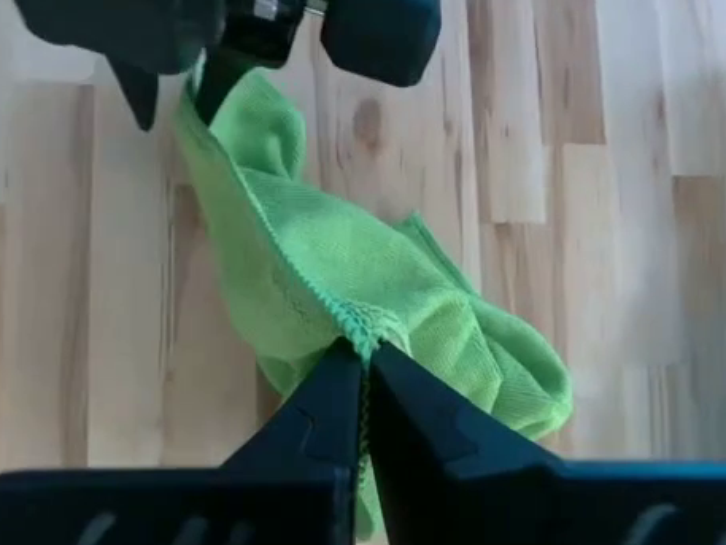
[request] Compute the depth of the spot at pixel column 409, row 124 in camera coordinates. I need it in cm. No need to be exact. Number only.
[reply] 31
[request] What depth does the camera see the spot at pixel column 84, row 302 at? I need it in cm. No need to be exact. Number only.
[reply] 26
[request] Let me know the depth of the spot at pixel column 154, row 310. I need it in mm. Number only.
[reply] 266
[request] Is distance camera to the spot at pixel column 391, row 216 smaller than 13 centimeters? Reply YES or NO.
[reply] NO.
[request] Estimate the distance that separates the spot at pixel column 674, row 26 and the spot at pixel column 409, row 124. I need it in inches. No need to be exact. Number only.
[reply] 8
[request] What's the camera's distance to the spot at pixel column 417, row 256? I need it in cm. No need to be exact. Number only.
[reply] 28
